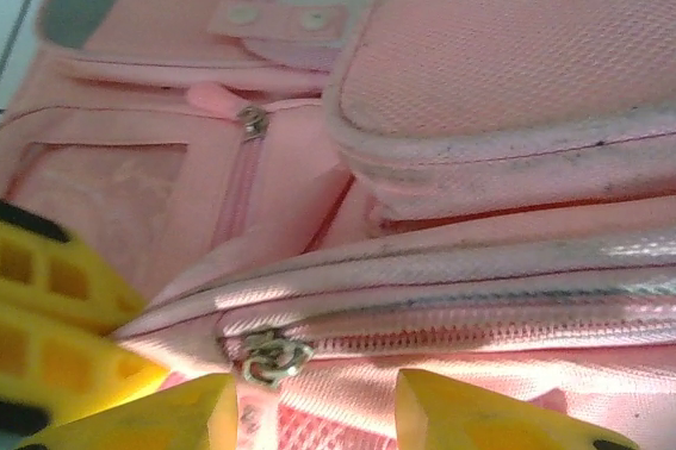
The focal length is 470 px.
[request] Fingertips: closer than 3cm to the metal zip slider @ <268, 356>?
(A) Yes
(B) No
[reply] (A)
